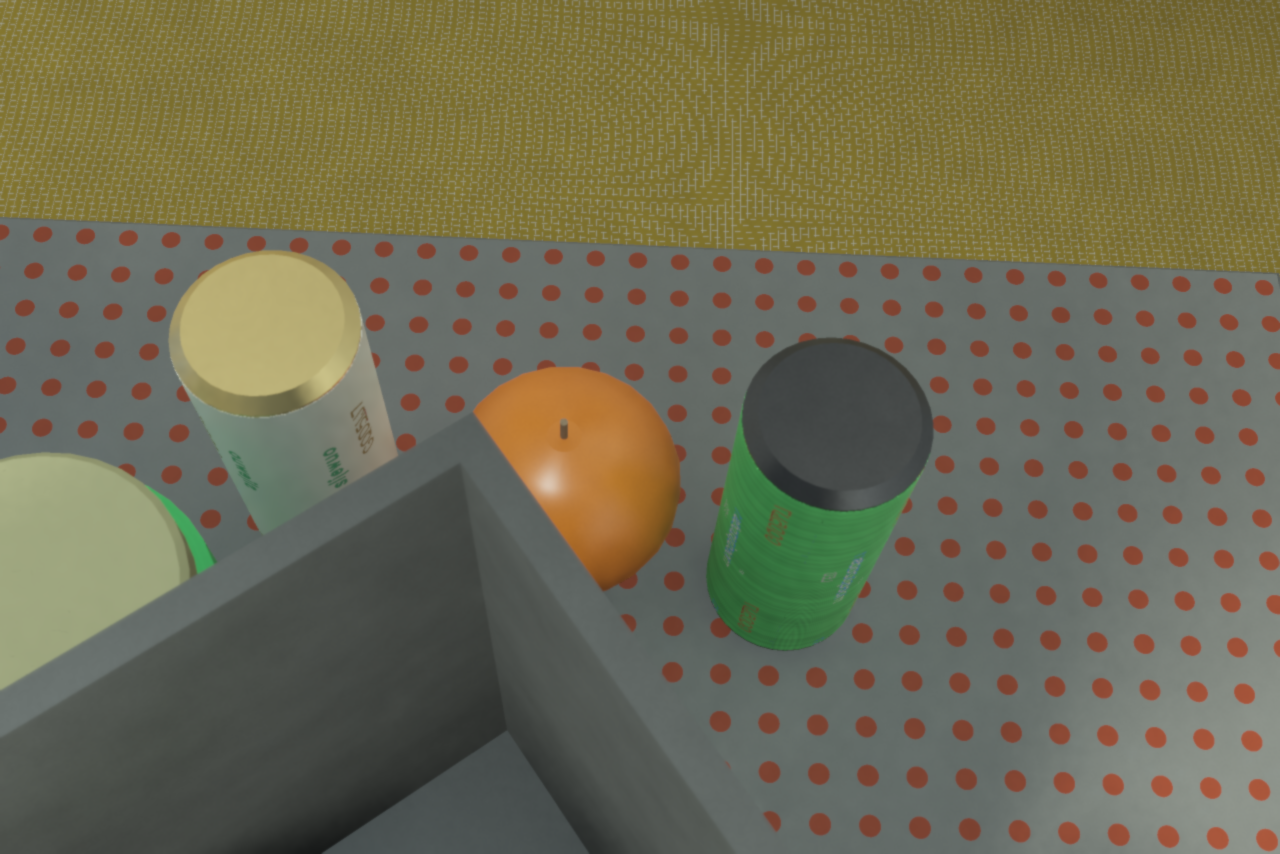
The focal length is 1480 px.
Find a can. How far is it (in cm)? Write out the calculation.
Pixel: (814, 488)
Edges: (731, 454), (890, 533)
Size in pixels = √((890 - 731)² + (533 - 454)²) = 178 px
Physical size ≈ 5.1 cm
Depth = focal length · physical size / size in pixels = 1480 · 5.1 / 178 = 42.4 cm
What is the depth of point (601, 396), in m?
0.477
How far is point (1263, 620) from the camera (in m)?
0.524
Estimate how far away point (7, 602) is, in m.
0.361
